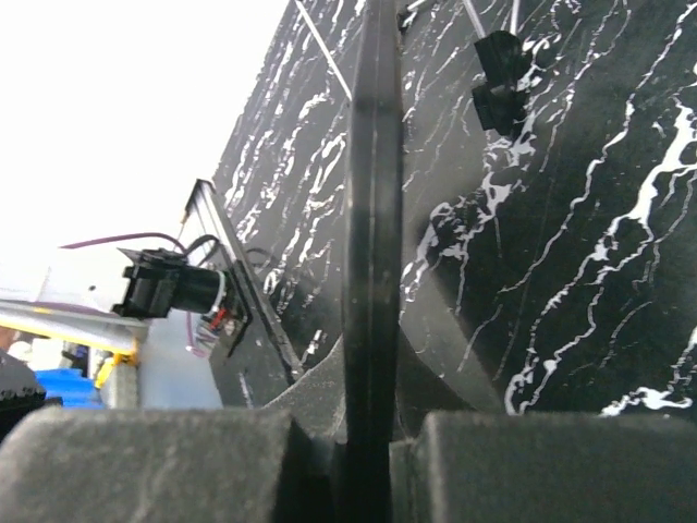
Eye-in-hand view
**How much deeper does pixel (316, 173) sit in the image than pixel (375, 63)? Use millimetres.**
approx. 479mm

**Pixel (562, 229) and pixel (206, 342): which one is nearer to the camera?**
pixel (562, 229)

**What distance separates pixel (286, 172) from the camera? Use millimetres.**
approx. 611mm

**distance camera pixel (489, 410)
Use millimetres.**
approx. 286mm

**Roughly how far is pixel (316, 173) from pixel (489, 410) in the actual scene? Use millimetres.**
approx. 348mm

**Find the depth of pixel (508, 318). Use millimetres.**
approx. 291mm

**Could you tell me how far apart pixel (286, 172) and pixel (562, 229) really are? Use millimetres.**
approx. 406mm

**If you stretched a string from pixel (206, 342) straight to pixel (375, 63), how long would it be? Use millimetres.**
approx. 669mm

